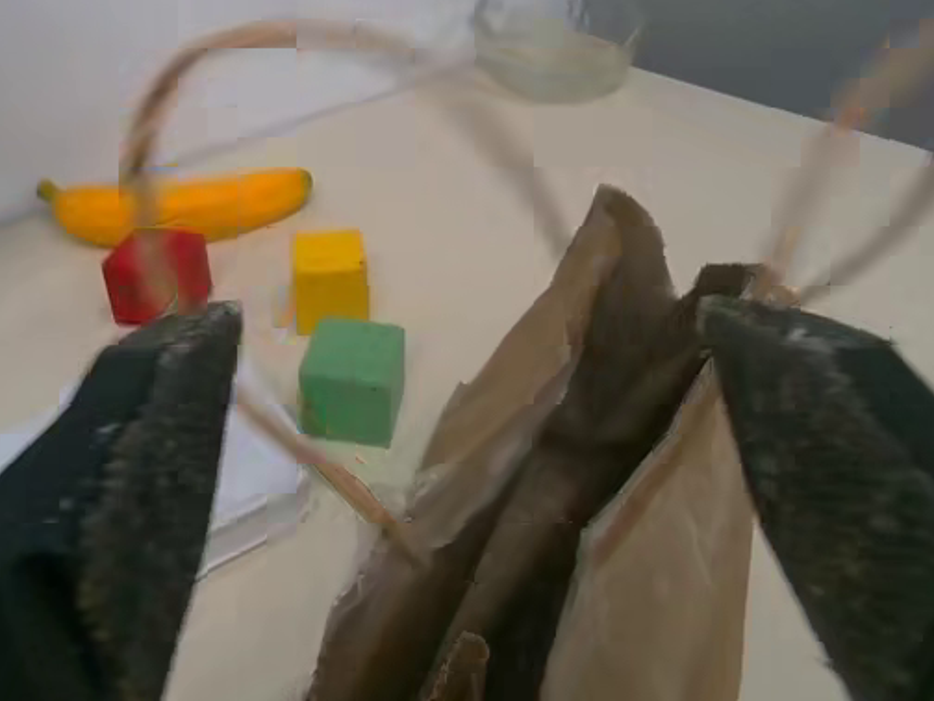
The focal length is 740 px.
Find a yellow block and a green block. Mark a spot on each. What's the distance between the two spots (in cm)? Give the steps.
Yellow block: pixel (330, 288), depth ≈ 38.9 cm
Green block: pixel (351, 371), depth ≈ 31.9 cm
Difference across the image ≈ 3.8 cm
Depth difference = 38.9 - 31.9 = 7.0 cm
Straight-line distance = √(difference across the image² + depth difference²) = √(3.8² + 7.0²) = 8.0 cm
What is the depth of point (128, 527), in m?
0.066
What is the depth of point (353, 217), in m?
0.512
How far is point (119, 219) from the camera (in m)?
0.475
